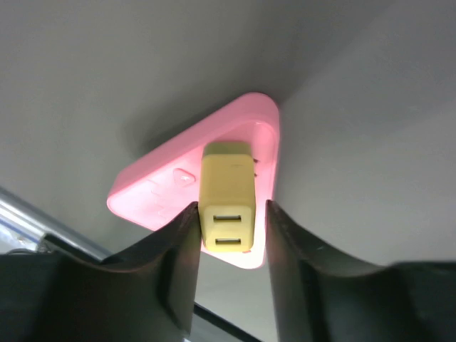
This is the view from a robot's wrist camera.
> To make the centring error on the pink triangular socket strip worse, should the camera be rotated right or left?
Right
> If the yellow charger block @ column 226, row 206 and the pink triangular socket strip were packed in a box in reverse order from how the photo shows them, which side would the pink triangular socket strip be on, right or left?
Right
